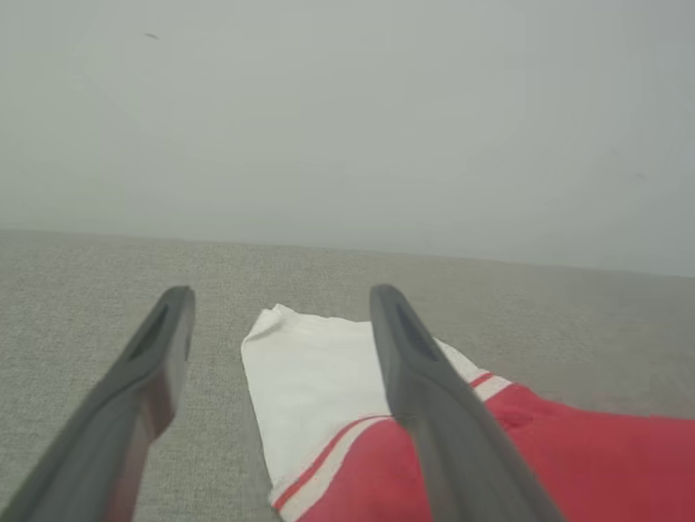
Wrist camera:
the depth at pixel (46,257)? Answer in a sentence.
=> It's about 338mm away.
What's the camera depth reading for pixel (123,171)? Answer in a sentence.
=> Its depth is about 517mm.
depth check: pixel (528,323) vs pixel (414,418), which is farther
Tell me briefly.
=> Pixel (528,323), I'd say.
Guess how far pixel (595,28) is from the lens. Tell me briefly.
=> Maybe 545mm.
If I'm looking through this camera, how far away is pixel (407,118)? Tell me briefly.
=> 554mm, roughly.
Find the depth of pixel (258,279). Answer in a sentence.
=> It's about 357mm away.
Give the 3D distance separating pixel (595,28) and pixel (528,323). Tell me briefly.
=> Somewhere around 399mm.
